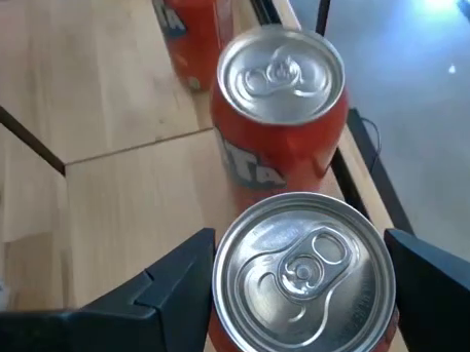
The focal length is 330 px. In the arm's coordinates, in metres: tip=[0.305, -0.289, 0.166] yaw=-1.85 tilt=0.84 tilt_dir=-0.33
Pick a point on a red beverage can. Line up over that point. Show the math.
Red beverage can: at (300, 277)
Where the gripper would land: (308, 242)
Error right in the picture ≈ -0.005 m
Error up in the picture ≈ -0.013 m
Picture right, in the arm's axes = (cos(yaw), sin(yaw)) = (cos(-1.85), sin(-1.85)) = (-0.276, -0.961)
Picture up, in the arm's axes = (-sin(yaw), cos(yaw)) = (0.961, -0.276)
Move = error right * picture right + error up * picture up = -0.005 * (-0.276, -0.961) + (-0.013) * (0.961, -0.276) = (-0.011, 0.008) m
Goal = tip + move = (0.305, -0.289) + (-0.011, 0.008) = (0.294, -0.281) m
Distance to move = sqrt((-0.011)^2 + 0.008^2) = 0.014 m
Already lined up (within 0.02 m)? 0.014 < 0.02, so yes
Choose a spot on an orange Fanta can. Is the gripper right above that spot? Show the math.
Orange Fanta can: at (280, 103)
Where the gripper would land: (308, 242)
Error right in the picture ≈ -0.009 m
Error up in the picture ≈ 0.060 m
Picture right, in the arm's axes = (cos(yaw), sin(yaw)) = (cos(-1.85), sin(-1.85)) = (-0.276, -0.961)
Picture up, in the arm's axes = (-sin(yaw), cos(yaw)) = (0.961, -0.276)
Move = error right * picture right + error up * picture up = -0.009 * (-0.276, -0.961) + 0.060 * (0.961, -0.276) = (0.060, -0.008) m
Goal = tip + move = (0.305, -0.289) + (0.060, -0.008) = (0.365, -0.297) m
Distance to move = sqrt(0.060^2 + (-0.008)^2) = 0.061 m
Lined up (within 0.02 m)? 0.061 >= 0.02, so no
